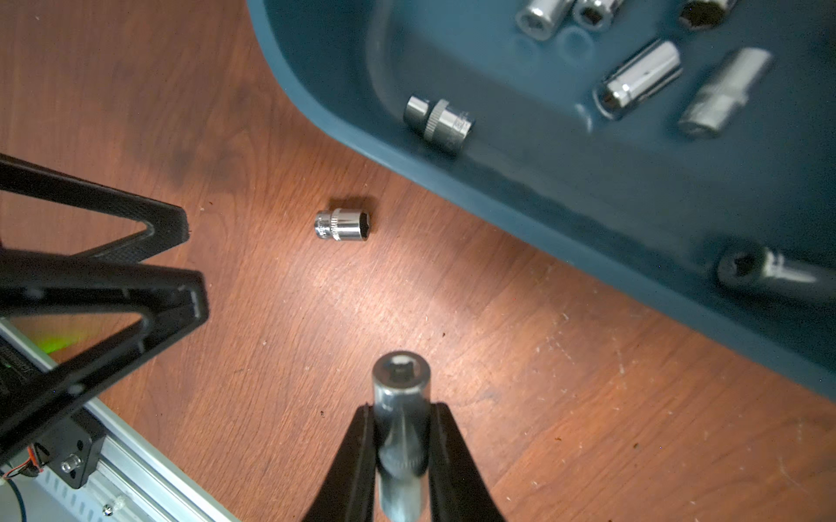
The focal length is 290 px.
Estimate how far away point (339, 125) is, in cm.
8.2
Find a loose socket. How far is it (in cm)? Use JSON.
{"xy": [343, 225], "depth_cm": 14.4}
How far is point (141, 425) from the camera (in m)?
0.230
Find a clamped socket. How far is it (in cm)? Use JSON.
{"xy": [401, 384], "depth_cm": 7.8}
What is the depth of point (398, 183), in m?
0.147
